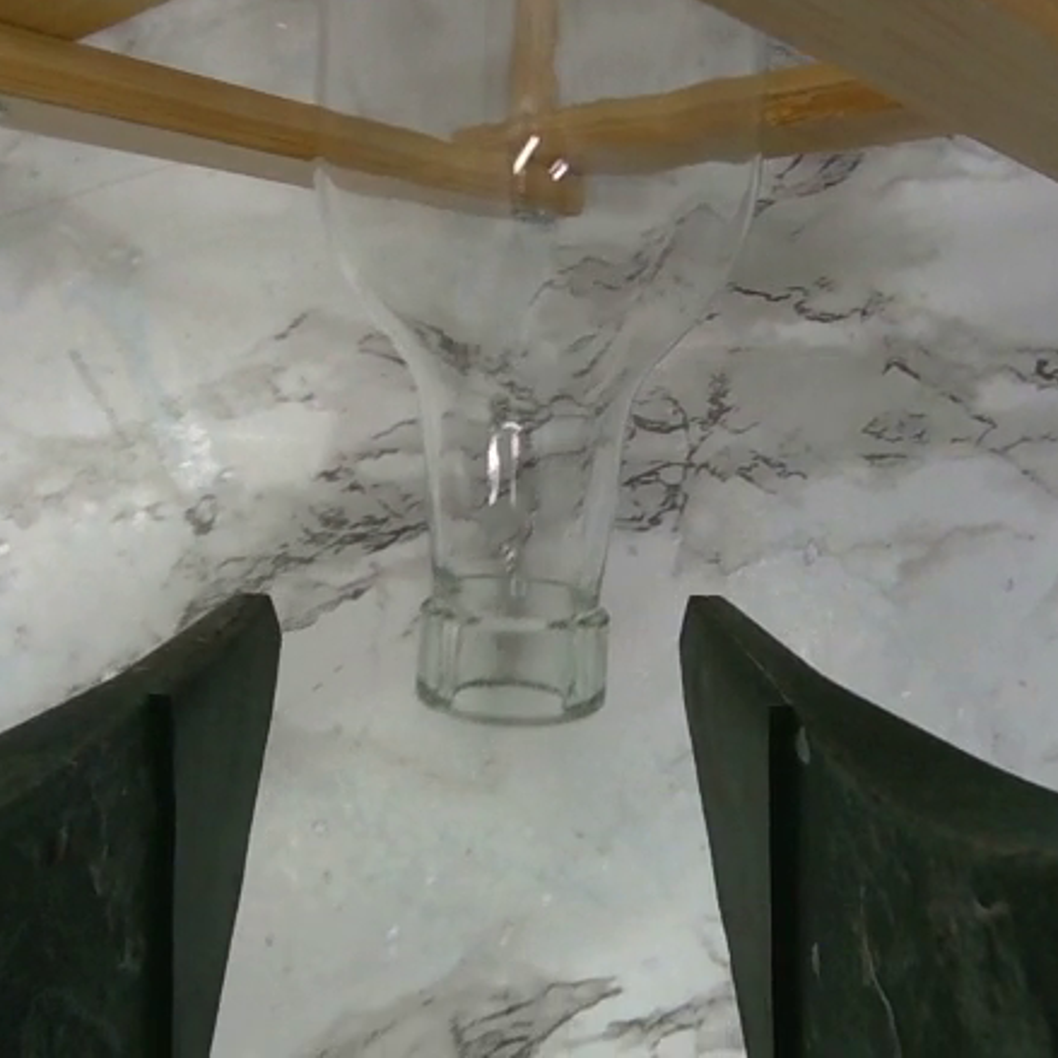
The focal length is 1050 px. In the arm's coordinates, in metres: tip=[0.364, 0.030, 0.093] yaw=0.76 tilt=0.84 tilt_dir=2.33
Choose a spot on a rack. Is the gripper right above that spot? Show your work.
Rack: pixel (979, 39)
Going straight down, the gripper lands at: (499, 561)
Offset right in the picture ≈ 0.051 m
Offset up in the picture ≈ 0.064 m
Picture right, in the arm's axes = (cos(yaw), sin(yaw)) = (cos(0.76), sin(0.76)) = (0.725, 0.689)
Picture up, in the arm's axes = (-sin(yaw), cos(yaw)) = (-0.689, 0.725)
Move = offset right × picture right + offset up × picture up = 0.051 × (0.725, 0.689) + 0.064 × (-0.689, 0.725) = (-0.007, 0.082) m
Goal = tip + move = (0.364, 0.030) + (-0.007, 0.082) = (0.357, 0.112) m
Length of the move = √((-0.007)² + 0.082²) = 0.082 m
Lined up (within 0.02 m)? 0.082 ≥ 0.02, so no
